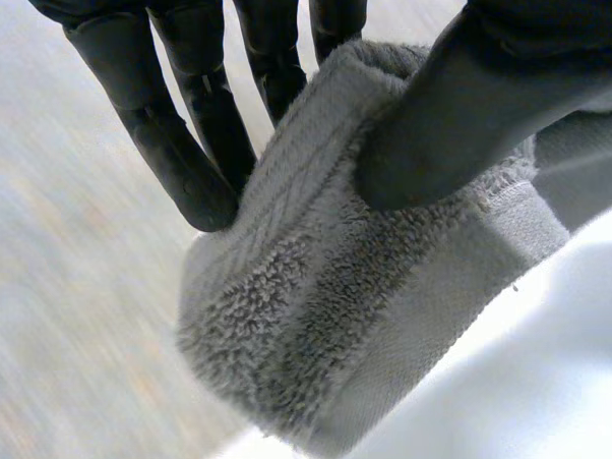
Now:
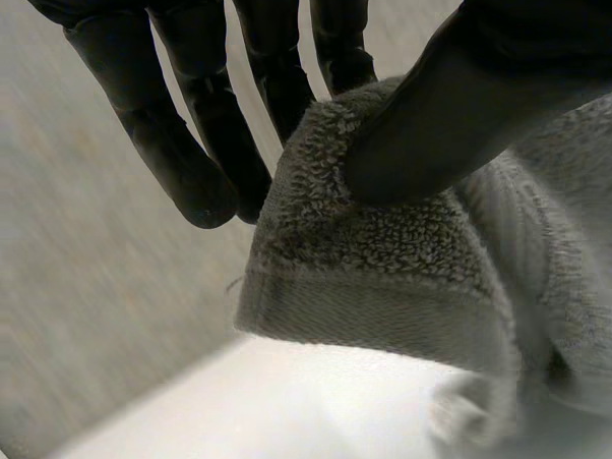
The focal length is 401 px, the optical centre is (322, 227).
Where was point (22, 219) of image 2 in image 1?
[28, 298]
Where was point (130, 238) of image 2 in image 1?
[141, 311]
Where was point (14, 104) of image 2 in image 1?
[26, 182]
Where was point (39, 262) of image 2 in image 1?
[42, 344]
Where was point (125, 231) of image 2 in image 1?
[135, 304]
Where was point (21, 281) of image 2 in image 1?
[23, 368]
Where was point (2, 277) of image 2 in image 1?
[2, 364]
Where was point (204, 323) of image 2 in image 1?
[225, 404]
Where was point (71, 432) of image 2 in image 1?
out of view
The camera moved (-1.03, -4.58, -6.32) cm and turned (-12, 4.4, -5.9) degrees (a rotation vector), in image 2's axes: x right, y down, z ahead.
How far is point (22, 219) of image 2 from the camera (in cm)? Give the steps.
Same point in image 1: (28, 298)
Lens distortion: small
Without the rotation = (28, 298) rotated by (12, -4.4, 5.9) degrees = (-22, 181)
Disparity in x = -22 - 22 = -44 px
Pixels from centre = -22 - 322 = -344 px
Depth = (focal length * move right - pixels from centre * move ahead) / disparity = (401 * (-1.03) - (-344) * (-6.32)) / (-44) = (-413.03 - 2174.08) / (-44) = -2587.11 / (-44) = 58.8 cm
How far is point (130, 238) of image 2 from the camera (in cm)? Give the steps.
Same point in image 1: (141, 311)
Lens distortion: small
Without the rotation = (141, 311) rotated by (12, -4.4, 5.9) degrees = (102, 207)
Disparity in y = 207 - 238 = -31 px
Pixels from centre = 207 - 227 = -20 px
Depth = (focal length * move down - pixels from centre * move ahead) / disparity = (401 * (-4.58) - (-20) * (-6.32)) / (-31) = (-1836.58 - 126.4) / (-31) = -1962.98 / (-31) = 63.3 cm
